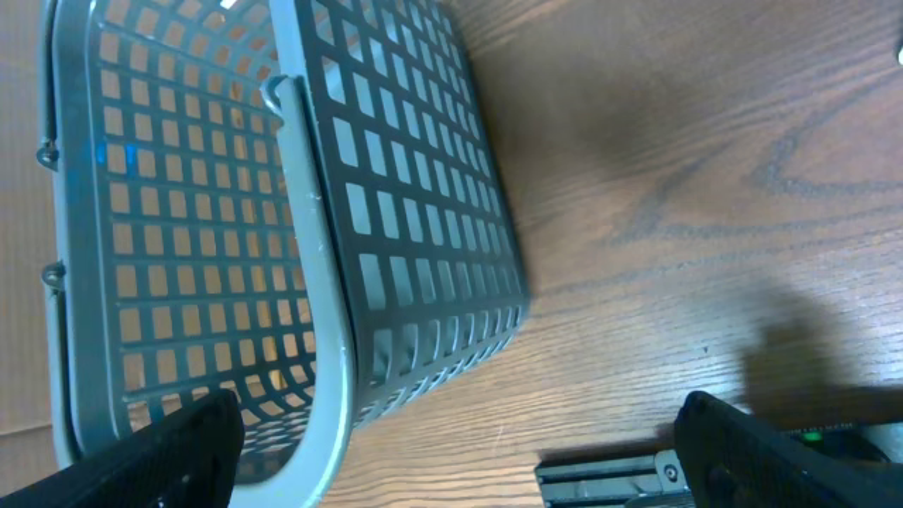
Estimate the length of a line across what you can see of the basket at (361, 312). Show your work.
Physical span ~ 31.3 cm
Edges: (59, 253), (517, 253)
Span in pixels = 517 - 59 = 458 px
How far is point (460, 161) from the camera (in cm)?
34.2
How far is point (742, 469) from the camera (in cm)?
7.2
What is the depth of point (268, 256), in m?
0.41
